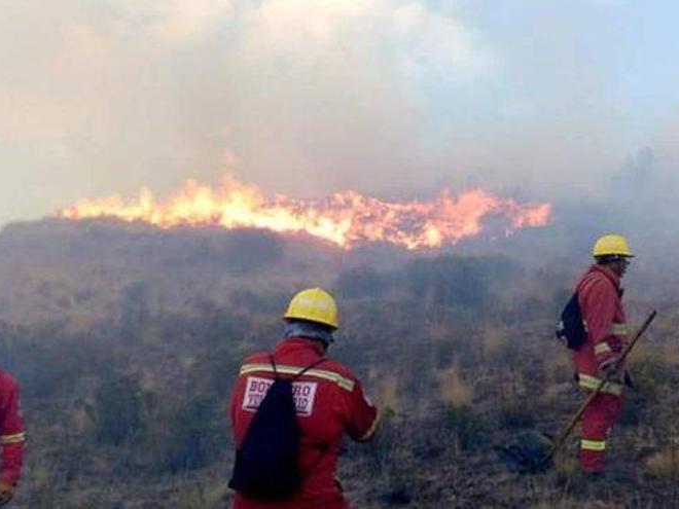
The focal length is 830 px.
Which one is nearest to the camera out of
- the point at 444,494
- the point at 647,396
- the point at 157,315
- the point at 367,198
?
the point at 444,494

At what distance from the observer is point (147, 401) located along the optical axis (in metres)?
12.6

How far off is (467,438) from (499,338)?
497 cm

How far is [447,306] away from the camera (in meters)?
21.4

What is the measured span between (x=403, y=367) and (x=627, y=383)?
6153 millimetres

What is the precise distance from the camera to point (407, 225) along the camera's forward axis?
40443 millimetres

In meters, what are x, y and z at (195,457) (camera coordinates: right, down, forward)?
(-1.82, 2.58, 10.68)

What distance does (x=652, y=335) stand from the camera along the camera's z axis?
13445 mm

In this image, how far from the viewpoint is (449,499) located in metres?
7.81

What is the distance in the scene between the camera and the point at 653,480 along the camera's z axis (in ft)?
24.4

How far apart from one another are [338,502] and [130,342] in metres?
15.0

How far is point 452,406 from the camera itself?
9764 millimetres

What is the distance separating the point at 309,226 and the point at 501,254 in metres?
9.88

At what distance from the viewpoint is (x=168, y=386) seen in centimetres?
1416

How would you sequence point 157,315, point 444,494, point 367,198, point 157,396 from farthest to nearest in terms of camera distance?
point 367,198 → point 157,315 → point 157,396 → point 444,494

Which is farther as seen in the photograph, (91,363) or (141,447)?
(91,363)

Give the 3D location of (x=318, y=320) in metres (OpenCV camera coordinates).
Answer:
(-0.11, 0.36, 4.53)

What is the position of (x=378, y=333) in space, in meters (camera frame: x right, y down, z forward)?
(0.82, 1.69, 17.65)

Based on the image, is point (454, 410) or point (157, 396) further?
point (157, 396)

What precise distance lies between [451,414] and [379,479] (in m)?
1.36

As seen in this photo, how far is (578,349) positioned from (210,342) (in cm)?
1138

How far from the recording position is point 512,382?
11.3 meters

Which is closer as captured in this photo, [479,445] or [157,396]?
[479,445]
